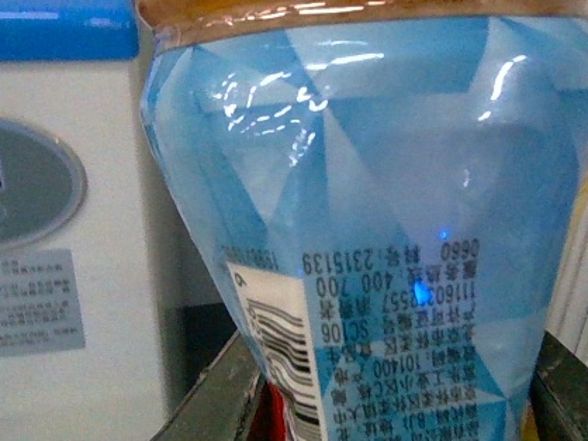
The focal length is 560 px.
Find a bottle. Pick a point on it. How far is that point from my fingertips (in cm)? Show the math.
Where the fingertips would meet: at (383, 308), depth ≈ 10.0 cm
Bottle: at (377, 99), depth ≈ 5.9 cm
Forward = object depth - fingertip depth = 5.9 - 10.0 = -4.1 cm
Right of the fingertips ≈ -0.4 cm
Down from the fingertips ≈ -3.1 cm
Distance = sqrt(forward^2 + right^2 + down^2) = sqrt((-4.1)^2 + (-0.4)^2 + (-3.1)^2) = 5.2 cm
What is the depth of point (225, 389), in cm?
7.3
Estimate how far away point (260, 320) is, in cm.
6.6
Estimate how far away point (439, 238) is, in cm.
6.3
